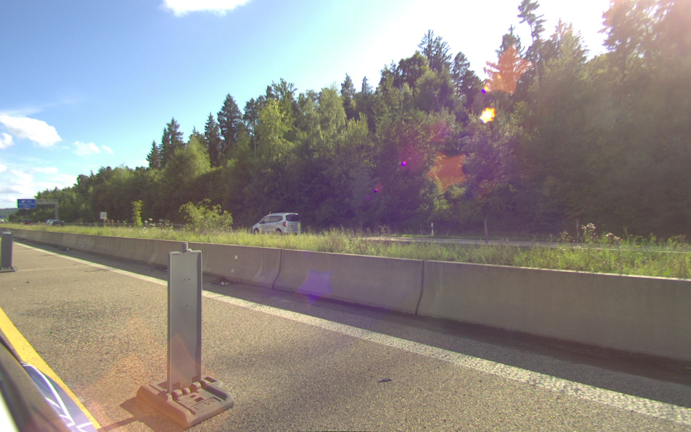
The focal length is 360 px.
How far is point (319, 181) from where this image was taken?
36.8 m

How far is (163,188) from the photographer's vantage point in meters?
58.7

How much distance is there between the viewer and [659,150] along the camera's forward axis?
69.1ft

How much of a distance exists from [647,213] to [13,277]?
28.5 meters

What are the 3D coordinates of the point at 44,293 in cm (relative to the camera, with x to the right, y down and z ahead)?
(-614, 160, 746)

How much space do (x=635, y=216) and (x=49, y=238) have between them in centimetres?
3692

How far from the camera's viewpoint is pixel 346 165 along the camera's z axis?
33.4m

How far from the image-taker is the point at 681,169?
17894mm

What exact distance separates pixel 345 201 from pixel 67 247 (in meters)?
23.3

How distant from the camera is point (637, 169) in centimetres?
1925

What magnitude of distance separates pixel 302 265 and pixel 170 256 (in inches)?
244

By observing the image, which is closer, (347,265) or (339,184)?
(347,265)

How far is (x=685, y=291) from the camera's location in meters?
3.62

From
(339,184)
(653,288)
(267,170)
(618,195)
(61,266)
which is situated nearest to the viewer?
(653,288)

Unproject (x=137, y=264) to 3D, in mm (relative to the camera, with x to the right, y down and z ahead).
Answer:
(-7207, 1699, 12782)

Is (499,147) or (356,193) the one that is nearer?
(499,147)

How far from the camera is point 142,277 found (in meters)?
9.41

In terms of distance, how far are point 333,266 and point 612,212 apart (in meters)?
23.2

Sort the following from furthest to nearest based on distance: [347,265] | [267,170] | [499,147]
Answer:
1. [267,170]
2. [499,147]
3. [347,265]

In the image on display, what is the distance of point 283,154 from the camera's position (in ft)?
138

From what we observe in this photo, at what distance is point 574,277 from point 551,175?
24674 millimetres

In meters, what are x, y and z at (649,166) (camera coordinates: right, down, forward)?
(16.21, -2.44, 18.82)

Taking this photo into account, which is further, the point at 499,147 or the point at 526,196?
the point at 499,147
